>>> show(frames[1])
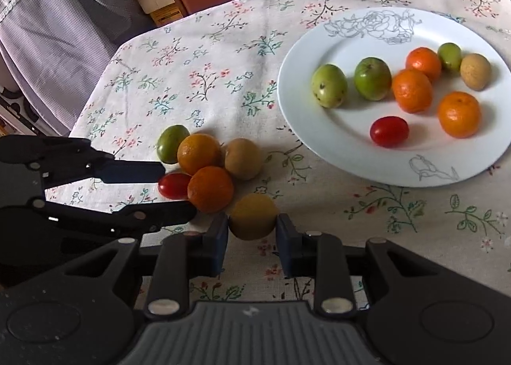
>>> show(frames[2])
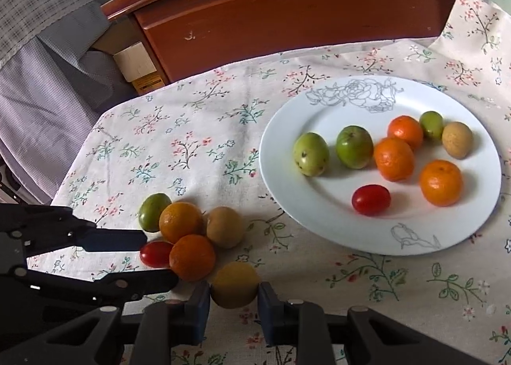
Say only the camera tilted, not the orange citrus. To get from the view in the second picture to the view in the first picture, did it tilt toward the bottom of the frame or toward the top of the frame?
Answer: Toward the bottom of the frame
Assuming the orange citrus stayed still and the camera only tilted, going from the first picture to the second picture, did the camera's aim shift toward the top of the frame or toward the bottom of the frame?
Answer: Toward the top of the frame
